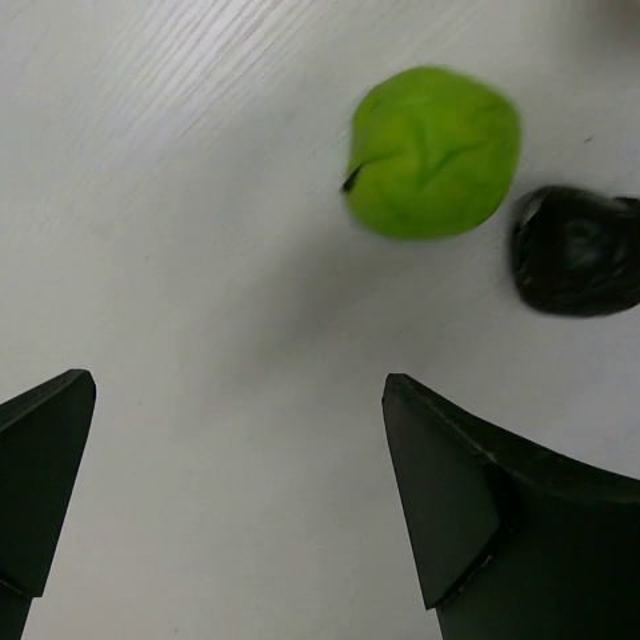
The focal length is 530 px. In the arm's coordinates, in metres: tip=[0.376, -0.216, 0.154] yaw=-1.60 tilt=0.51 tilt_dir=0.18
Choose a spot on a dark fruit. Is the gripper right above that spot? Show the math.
Dark fruit: pixel (588, 254)
Spot straight below the gripper: (276, 257)
Error right in the picture ≈ 0.130 m
Error up in the picture ≈ 0.020 m
Picture right, in the arm's axes = (cos(yaw), sin(yaw)) = (cos(-1.60), sin(-1.60)) = (-0.029, -1.000)
Picture up, in the arm's axes = (-sin(yaw), cos(yaw)) = (1.000, -0.029)
Move = error right × picture right + error up × picture up = 0.130 × (-0.029, -1.000) + 0.020 × (1.000, -0.029) = (0.016, -0.131) m
Target = tip + move = (0.376, -0.216) + (0.016, -0.131) = (0.392, -0.347) m
Distance to move = √(0.016² + (-0.131)²) = 0.132 m
Lined up (within 0.02 m)? 0.132 ≥ 0.02, so no
